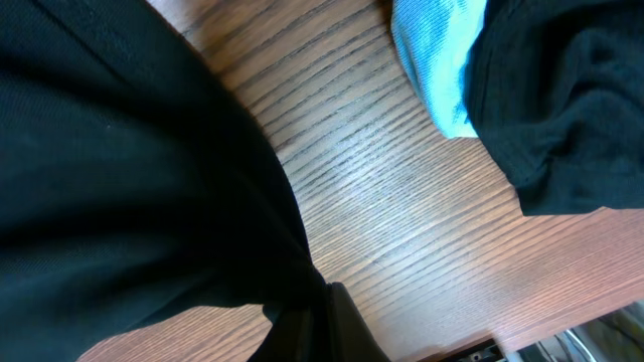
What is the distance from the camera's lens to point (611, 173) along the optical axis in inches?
5.87

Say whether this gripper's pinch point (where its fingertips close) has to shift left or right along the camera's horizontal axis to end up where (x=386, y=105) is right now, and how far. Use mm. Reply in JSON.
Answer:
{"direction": "right", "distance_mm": 30}

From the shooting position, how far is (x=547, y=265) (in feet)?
0.818

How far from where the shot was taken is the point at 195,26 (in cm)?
11.2

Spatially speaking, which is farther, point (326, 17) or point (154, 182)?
point (154, 182)

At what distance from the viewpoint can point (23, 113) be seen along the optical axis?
0.382ft

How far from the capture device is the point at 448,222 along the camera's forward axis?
0.198m

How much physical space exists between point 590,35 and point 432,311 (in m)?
0.219

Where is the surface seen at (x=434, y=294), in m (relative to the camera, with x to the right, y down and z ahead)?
(0.088, 0.087, 0.248)

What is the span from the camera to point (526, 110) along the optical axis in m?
0.122

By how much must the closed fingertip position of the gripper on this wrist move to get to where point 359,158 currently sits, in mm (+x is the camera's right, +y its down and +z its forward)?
(20, -45, 63)

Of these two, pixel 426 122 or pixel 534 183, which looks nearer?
pixel 426 122

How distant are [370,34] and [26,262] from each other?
0.588ft

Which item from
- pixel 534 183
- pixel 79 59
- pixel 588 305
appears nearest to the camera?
pixel 79 59

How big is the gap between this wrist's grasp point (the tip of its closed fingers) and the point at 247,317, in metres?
0.154

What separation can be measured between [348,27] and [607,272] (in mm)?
306

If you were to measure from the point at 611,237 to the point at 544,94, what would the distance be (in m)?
0.193

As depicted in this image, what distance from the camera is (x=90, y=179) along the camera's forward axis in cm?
13.3

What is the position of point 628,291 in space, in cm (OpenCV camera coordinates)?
(28.6, 10.3, 30.0)

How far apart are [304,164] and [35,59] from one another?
0.345 ft

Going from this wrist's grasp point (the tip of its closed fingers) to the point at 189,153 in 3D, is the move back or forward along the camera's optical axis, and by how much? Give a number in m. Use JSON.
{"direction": "forward", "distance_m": 0.039}

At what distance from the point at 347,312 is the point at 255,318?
18.0 cm

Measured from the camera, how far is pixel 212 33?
11.4cm

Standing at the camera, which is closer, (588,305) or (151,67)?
(151,67)

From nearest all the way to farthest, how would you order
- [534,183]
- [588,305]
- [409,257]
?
[534,183] < [409,257] < [588,305]

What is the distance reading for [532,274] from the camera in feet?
0.831

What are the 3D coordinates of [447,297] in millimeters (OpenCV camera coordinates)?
(100, 92, 254)
